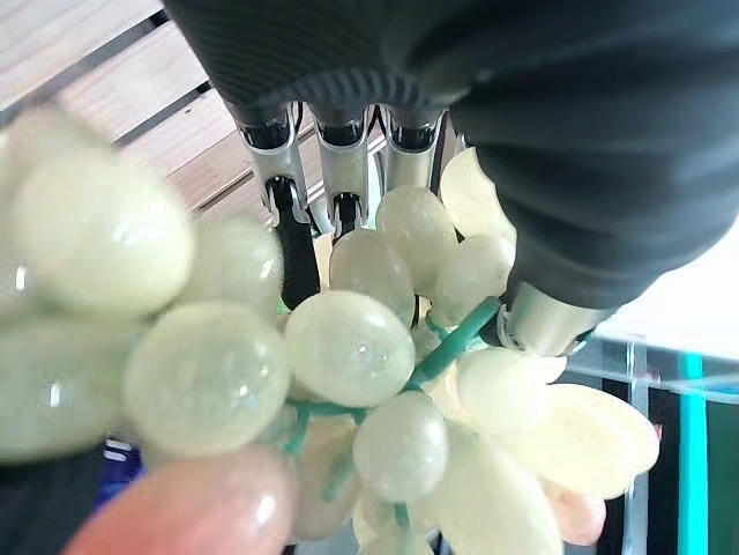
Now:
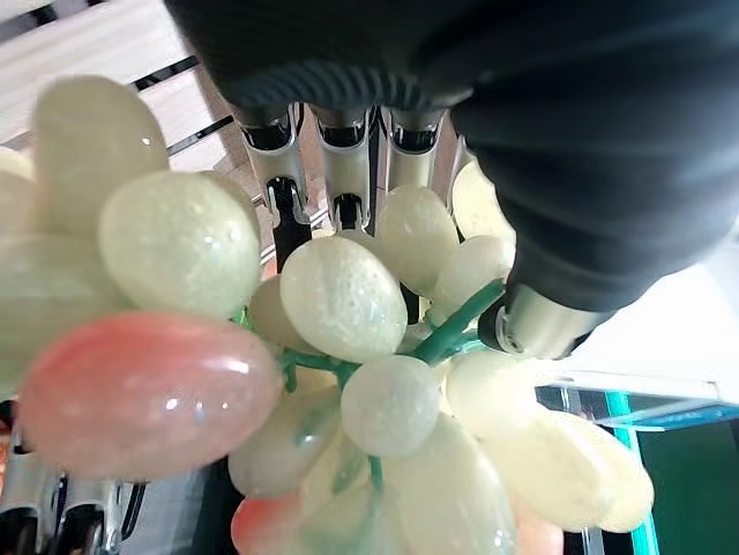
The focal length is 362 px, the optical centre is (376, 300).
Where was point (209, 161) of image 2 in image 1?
hidden
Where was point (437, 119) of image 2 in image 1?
on the gripper
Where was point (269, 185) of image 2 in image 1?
on the gripper
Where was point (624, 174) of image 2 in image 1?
on the gripper
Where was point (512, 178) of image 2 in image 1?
on the gripper
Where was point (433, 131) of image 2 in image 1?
on the gripper
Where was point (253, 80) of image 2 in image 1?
on the gripper
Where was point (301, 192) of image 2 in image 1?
on the gripper
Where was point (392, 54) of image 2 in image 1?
on the gripper
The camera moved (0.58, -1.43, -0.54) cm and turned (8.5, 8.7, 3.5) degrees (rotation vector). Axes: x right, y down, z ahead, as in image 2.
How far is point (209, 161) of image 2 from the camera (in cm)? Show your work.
Match in image 1: hidden, so can't triangulate
Estimated depth ≈ 46.0 cm
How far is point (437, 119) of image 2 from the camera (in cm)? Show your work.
Match in image 1: it moves with the camera, so can't triangulate
Estimated depth ≈ 11.9 cm
